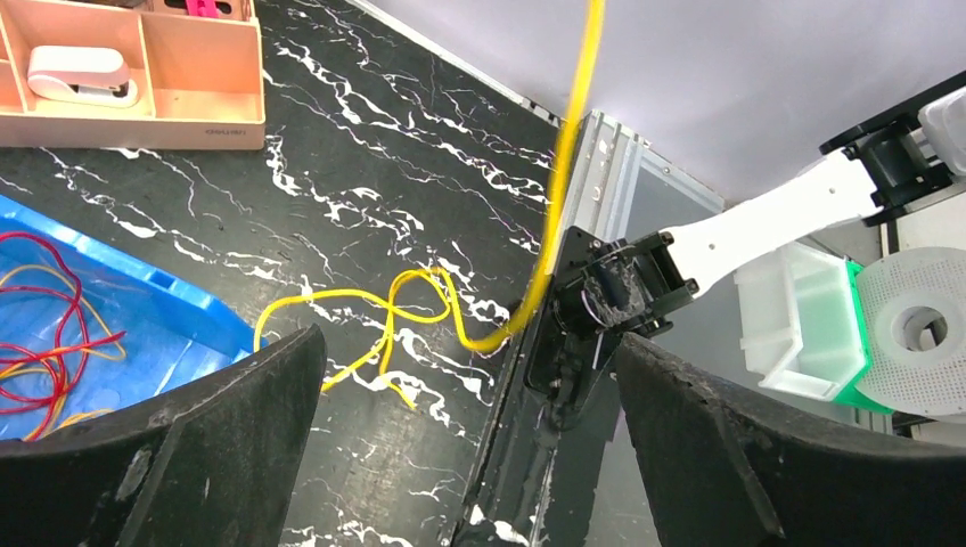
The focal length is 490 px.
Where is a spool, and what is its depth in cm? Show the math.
Pixel: (914, 284)
Opposite edges: (911, 250), (911, 413)
Size in the image = 413 − 250 = 163 px
True size ≈ 19.6 cm
Depth = focal length × true size / size in the image = 490 × 19.6 / 163 = 58.9 cm
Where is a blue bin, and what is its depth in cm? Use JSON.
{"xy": [175, 336], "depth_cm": 37.8}
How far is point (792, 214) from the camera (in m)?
0.418
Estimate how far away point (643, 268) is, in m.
0.415
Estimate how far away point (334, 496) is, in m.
0.389
